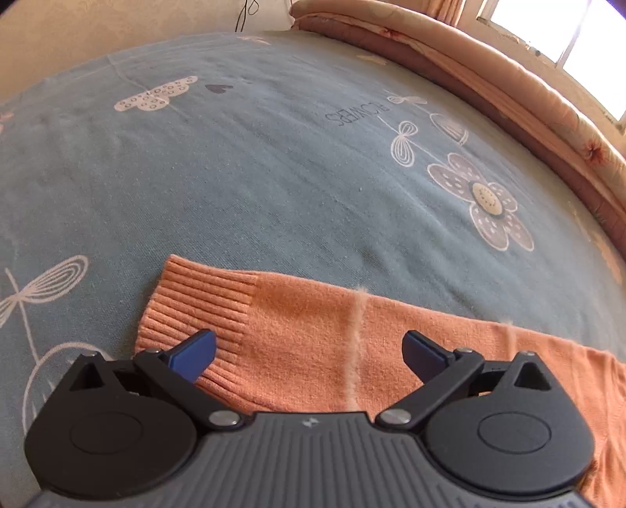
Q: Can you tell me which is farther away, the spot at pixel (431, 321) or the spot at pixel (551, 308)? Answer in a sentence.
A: Between the spot at pixel (551, 308) and the spot at pixel (431, 321), the one that lies farther from the camera is the spot at pixel (551, 308).
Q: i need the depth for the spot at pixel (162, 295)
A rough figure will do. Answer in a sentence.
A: The distance between the lens and the spot at pixel (162, 295) is 6 inches.
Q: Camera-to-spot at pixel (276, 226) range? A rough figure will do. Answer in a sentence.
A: The spot at pixel (276, 226) sits 9 inches from the camera.
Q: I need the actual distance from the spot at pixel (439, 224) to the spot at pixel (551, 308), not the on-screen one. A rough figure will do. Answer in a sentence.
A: The Euclidean distance from the spot at pixel (439, 224) to the spot at pixel (551, 308) measures 7 inches.
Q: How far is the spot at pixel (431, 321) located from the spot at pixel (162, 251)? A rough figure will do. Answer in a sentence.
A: The Euclidean distance from the spot at pixel (431, 321) to the spot at pixel (162, 251) measures 8 inches.
